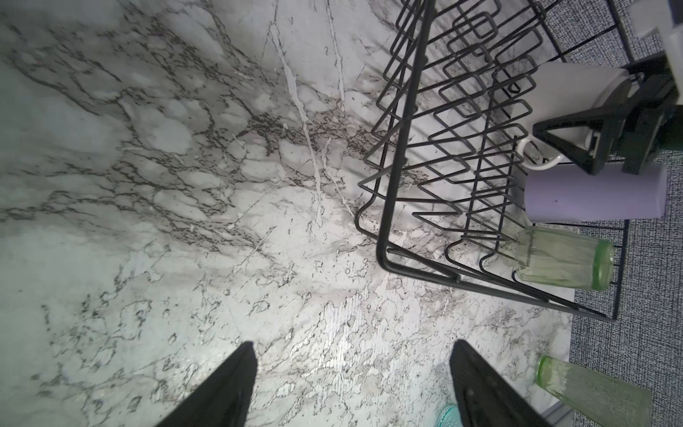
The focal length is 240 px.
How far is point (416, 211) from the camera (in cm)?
28.3
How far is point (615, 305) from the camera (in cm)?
33.9
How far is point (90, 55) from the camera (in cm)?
13.8
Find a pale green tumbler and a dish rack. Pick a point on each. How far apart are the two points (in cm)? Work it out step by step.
Pale green tumbler: pixel (560, 258), depth ≈ 32.1 cm
Dish rack: pixel (468, 140), depth ≈ 32.6 cm
Difference across the image ≈ 19.4 cm
Depth difference = 32.6 - 32.1 = 0.5 cm
Straight-line distance = √(difference across the image² + depth difference²) = √(19.4² + 0.5²) = 19.4 cm
